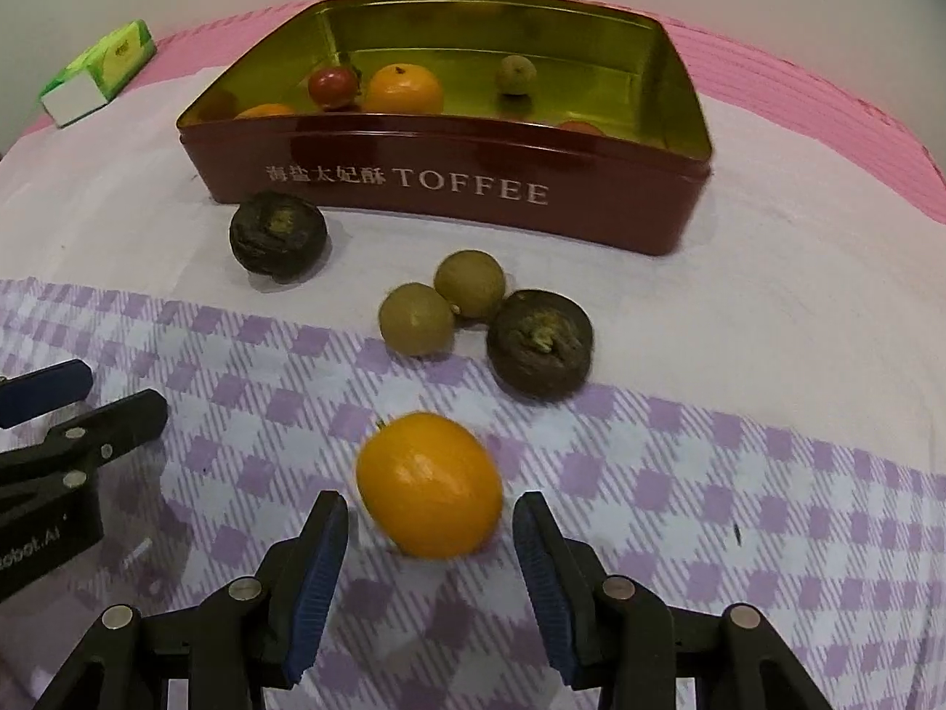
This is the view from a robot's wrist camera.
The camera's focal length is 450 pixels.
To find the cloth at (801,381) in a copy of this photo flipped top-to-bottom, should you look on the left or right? Right.
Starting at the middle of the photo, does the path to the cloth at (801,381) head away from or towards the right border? Towards.
